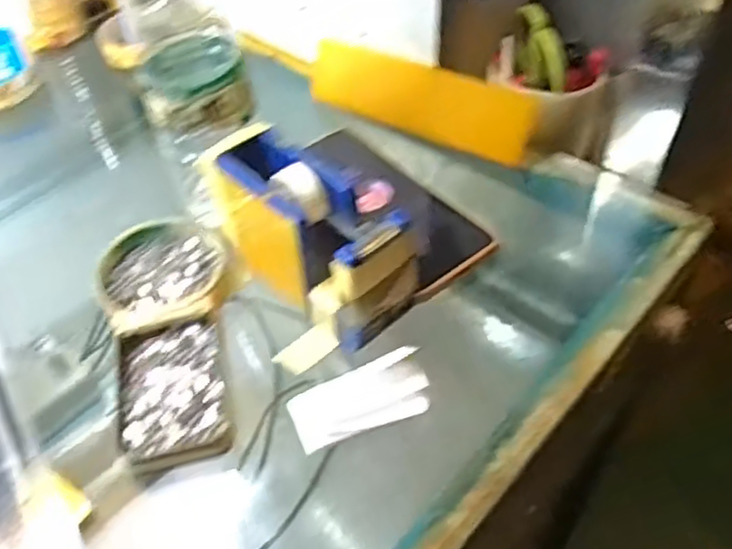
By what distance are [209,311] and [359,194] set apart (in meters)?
0.141

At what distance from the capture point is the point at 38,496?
32.5 cm

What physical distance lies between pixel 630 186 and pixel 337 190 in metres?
0.234

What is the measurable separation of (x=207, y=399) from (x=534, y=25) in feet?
1.140

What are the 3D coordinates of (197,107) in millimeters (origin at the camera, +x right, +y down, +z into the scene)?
(-99, -98, 387)

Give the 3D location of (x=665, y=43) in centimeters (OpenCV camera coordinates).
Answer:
(17.2, -13.4, 39.9)

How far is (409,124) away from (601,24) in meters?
0.161

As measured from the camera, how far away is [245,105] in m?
0.407

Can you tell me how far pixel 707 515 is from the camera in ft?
3.475

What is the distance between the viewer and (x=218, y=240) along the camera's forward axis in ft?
1.416

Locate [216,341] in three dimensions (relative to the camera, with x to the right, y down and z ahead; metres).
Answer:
(-0.087, 0.039, 0.384)

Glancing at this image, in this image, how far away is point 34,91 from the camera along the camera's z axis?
60.7 centimetres

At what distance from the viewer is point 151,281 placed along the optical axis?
416 millimetres

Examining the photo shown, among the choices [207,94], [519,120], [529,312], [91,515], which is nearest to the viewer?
[91,515]

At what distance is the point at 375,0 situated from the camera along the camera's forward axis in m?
0.508

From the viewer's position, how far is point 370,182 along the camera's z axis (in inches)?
18.45

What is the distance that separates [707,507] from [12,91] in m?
1.097

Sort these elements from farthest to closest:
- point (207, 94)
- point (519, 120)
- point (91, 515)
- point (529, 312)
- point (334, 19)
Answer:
point (529, 312), point (334, 19), point (519, 120), point (207, 94), point (91, 515)

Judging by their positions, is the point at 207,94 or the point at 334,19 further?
the point at 334,19

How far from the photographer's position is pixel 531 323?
23.63 inches

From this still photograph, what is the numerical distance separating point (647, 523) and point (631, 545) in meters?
0.044

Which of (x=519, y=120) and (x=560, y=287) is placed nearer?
(x=519, y=120)

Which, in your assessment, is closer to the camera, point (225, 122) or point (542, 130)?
point (225, 122)
